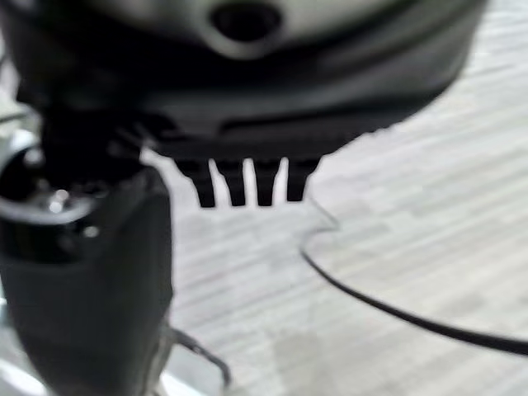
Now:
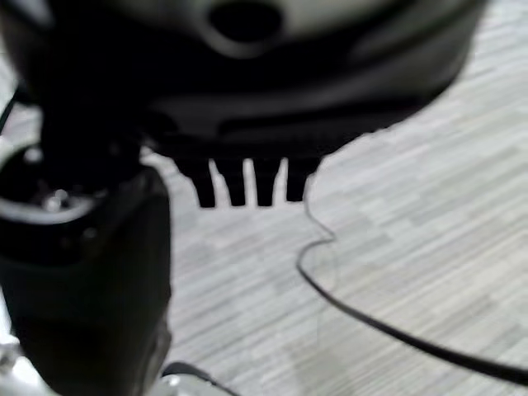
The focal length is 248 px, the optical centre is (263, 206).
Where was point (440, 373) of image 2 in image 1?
[424, 360]
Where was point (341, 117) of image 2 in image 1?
on the gripper
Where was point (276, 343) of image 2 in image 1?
[268, 319]
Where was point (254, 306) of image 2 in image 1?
[249, 282]
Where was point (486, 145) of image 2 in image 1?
[495, 143]
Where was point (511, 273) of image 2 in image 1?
[503, 272]
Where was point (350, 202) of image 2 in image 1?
[353, 189]
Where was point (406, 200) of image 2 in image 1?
[409, 191]
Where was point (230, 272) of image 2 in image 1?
[227, 248]
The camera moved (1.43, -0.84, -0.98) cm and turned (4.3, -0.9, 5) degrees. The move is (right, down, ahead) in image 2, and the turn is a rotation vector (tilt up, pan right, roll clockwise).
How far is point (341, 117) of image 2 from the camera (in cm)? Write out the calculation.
Same point in image 1: it moves with the camera, so can't triangulate
Depth ~ 5.6 cm
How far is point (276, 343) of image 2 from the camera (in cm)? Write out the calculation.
Same point in image 1: (268, 319)
Lens distortion: small
With the camera's turn undone = (268, 319) rotated by (-4.3, 0.9, -5) degrees = (283, 341)
Shift in x = 283 - 276 = 7 px, too small to triangulate
Depth ~ 55.5 cm
